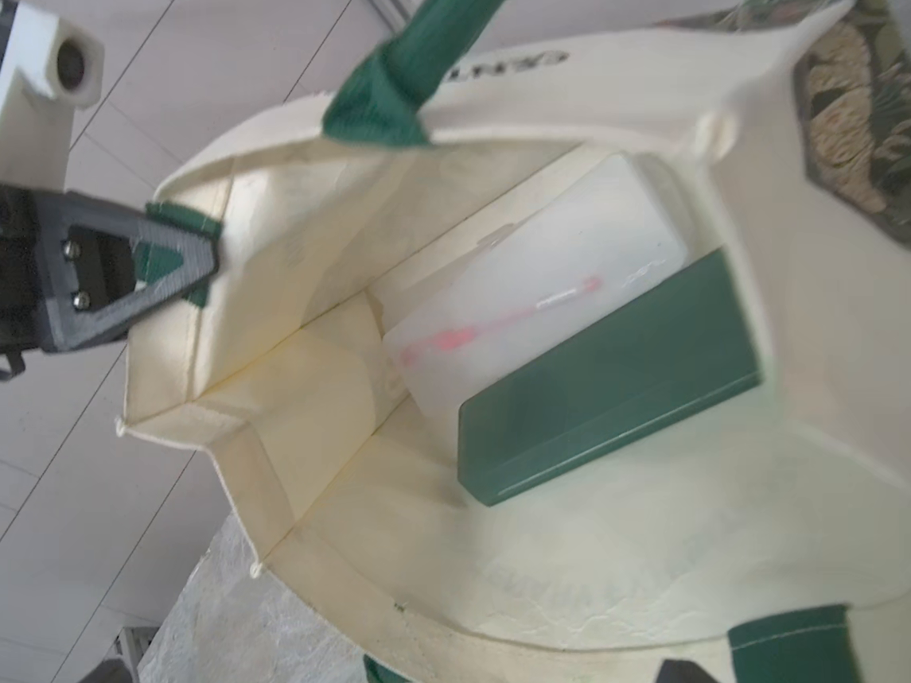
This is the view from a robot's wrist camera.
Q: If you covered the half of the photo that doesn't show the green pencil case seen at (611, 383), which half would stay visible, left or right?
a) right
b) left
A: a)
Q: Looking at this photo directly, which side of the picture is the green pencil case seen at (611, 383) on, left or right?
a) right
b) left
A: a)
